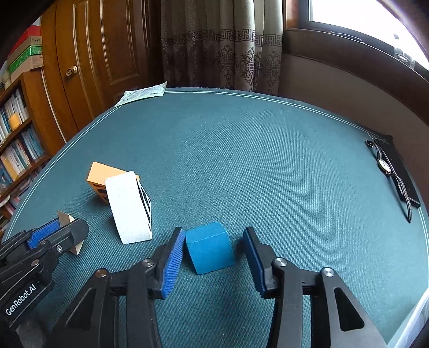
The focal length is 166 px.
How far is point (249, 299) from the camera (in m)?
0.095
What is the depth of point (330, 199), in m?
0.144
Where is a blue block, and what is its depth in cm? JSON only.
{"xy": [210, 247], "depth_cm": 10.7}
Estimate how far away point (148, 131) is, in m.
0.243
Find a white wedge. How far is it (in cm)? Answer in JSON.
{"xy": [128, 207], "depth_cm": 12.2}
